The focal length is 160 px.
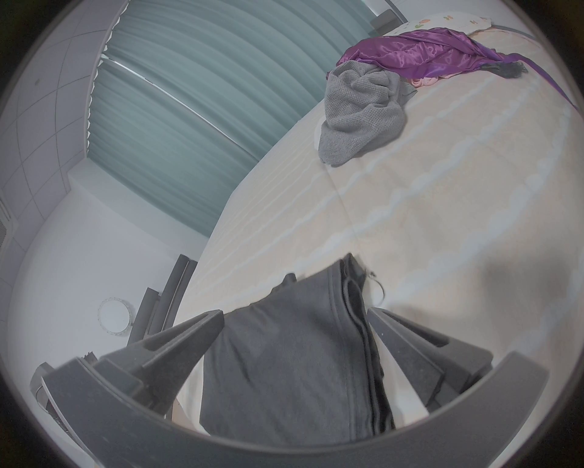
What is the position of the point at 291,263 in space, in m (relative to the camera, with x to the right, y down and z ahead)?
(0.000, 0.040, 0.214)

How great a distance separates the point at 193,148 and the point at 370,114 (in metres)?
1.831

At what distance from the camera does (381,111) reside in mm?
159

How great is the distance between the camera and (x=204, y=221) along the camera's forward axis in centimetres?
220.4

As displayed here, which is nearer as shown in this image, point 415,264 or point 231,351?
point 415,264

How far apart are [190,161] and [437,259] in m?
2.051

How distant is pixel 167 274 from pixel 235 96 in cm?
245.6

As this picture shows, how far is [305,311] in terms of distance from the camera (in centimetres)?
13.7

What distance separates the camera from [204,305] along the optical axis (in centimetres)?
41.2

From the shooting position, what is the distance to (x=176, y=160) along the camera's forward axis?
1.461 meters

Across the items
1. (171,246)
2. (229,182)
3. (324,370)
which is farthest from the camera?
(171,246)

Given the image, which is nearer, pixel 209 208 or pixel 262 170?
pixel 262 170

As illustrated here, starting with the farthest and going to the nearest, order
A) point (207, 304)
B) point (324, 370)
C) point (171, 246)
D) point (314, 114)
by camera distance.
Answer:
point (171, 246) → point (314, 114) → point (207, 304) → point (324, 370)

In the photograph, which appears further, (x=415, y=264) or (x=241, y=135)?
(x=241, y=135)

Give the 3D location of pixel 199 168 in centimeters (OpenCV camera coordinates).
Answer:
(-104.7, -75.0, 155.5)

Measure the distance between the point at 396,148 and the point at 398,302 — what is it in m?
0.185

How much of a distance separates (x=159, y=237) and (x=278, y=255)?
2521mm

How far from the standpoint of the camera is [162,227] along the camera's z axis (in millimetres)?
1967

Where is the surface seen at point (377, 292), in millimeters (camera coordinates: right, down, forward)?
(68, 46, 113)

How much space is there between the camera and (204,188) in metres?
1.762

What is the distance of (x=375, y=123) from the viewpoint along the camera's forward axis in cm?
16.6

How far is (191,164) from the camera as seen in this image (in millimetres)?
1517

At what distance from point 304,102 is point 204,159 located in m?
1.165
